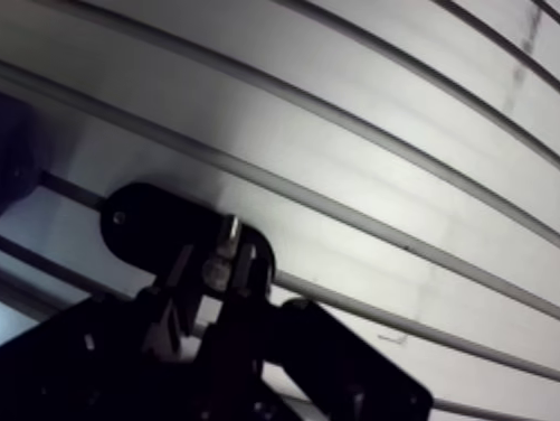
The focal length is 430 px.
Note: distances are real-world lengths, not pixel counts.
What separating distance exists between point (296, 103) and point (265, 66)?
2.8cm

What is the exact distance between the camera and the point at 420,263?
260 mm

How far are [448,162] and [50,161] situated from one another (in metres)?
0.24

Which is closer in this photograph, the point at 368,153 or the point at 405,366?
the point at 368,153

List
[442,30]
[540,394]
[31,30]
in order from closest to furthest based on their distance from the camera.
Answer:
1. [31,30]
2. [442,30]
3. [540,394]

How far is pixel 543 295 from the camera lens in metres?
0.28

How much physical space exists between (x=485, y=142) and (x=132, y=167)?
0.22 metres

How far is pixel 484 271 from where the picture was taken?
272 mm

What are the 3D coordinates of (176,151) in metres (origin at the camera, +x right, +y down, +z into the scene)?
(-0.058, -0.033, 0.233)

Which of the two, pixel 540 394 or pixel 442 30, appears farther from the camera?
pixel 540 394

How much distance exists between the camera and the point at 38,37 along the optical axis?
0.695ft

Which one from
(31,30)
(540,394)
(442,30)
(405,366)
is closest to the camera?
(31,30)

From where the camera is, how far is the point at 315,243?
25.0 centimetres

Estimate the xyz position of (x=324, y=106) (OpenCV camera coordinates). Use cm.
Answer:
(2.6, -6.0, 24.4)

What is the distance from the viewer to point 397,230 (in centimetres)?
25.6

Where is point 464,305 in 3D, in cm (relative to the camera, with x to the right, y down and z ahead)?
(12.6, 6.4, 26.9)

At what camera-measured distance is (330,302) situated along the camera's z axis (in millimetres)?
264

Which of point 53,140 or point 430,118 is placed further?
point 430,118

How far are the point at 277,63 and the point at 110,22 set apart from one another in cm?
10.4

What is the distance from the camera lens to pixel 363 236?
0.828 feet

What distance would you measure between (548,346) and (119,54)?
0.37 m

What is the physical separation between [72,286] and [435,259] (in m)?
0.23

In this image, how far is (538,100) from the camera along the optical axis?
251 millimetres
